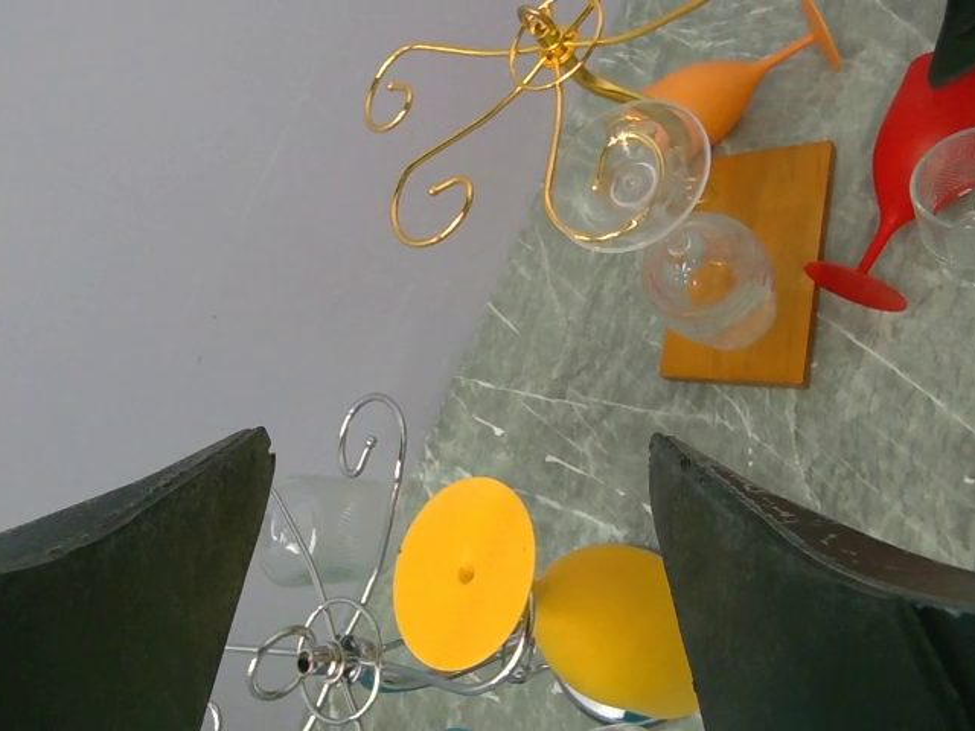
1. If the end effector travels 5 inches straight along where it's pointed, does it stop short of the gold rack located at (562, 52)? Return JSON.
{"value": true}
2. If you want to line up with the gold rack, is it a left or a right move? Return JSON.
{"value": "right"}
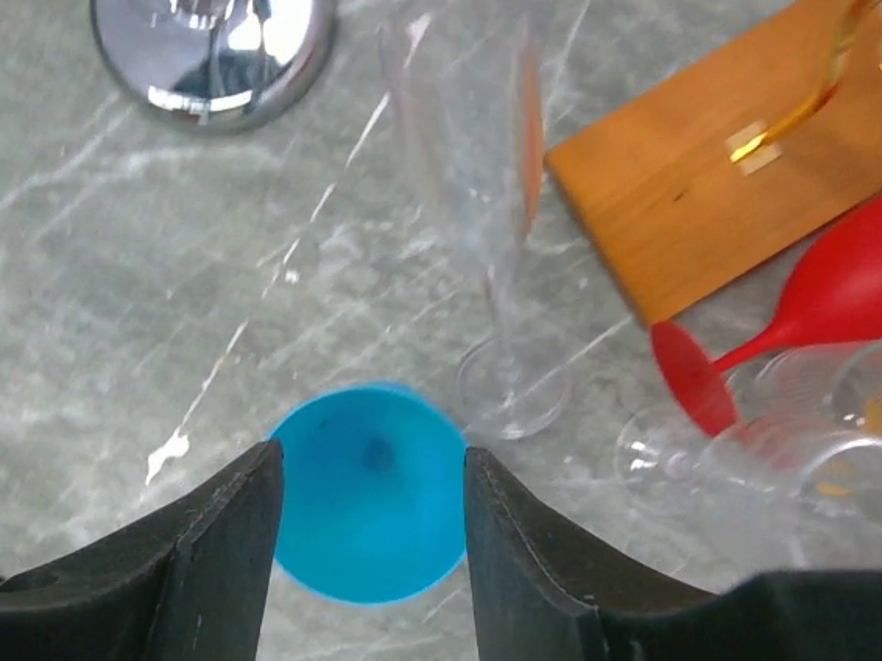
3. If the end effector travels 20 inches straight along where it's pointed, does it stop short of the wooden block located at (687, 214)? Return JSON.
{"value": false}
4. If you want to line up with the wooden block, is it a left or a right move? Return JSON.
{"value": "right"}
